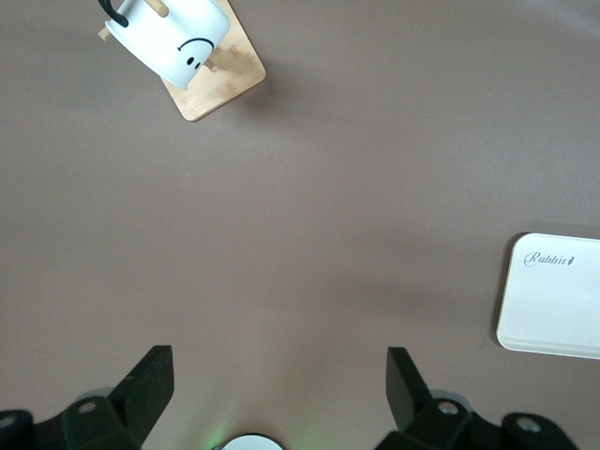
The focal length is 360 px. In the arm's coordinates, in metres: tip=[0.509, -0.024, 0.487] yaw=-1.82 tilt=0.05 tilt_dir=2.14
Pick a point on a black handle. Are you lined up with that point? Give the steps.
Black handle: at (119, 19)
Spot straight below the gripper: (306, 230)
Error right in the image: about -0.159 m
Error up in the image: about 0.234 m
Image right, in the arm's axes = (cos(yaw), sin(yaw)) = (cos(-1.82), sin(-1.82)) = (-0.247, -0.969)
Image up, in the arm's axes = (-sin(yaw), cos(yaw)) = (0.969, -0.247)
Move = error right * image right + error up * image up = -0.159 * (-0.247, -0.969) + 0.234 * (0.969, -0.247) = (0.266, 0.096) m
Goal = tip + move = (0.509, -0.024) + (0.266, 0.096) = (0.775, 0.072) m
Distance to move = sqrt(0.266^2 + 0.096^2) = 0.283 m
Lined up (within 0.02 m)? 0.283 >= 0.02, so no
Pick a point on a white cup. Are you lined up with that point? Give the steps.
White cup: at (173, 44)
Spot straight below the gripper: (306, 230)
Error right in the image: about -0.116 m
Error up in the image: about 0.217 m
Image right, in the arm's axes = (cos(yaw), sin(yaw)) = (cos(-1.82), sin(-1.82)) = (-0.247, -0.969)
Image up, in the arm's axes = (-sin(yaw), cos(yaw)) = (0.969, -0.247)
Move = error right * image right + error up * image up = -0.116 * (-0.247, -0.969) + 0.217 * (0.969, -0.247) = (0.239, 0.059) m
Goal = tip + move = (0.509, -0.024) + (0.239, 0.059) = (0.748, 0.035) m
Distance to move = sqrt(0.239^2 + 0.059^2) = 0.246 m
Lined up (within 0.02 m)? 0.246 >= 0.02, so no
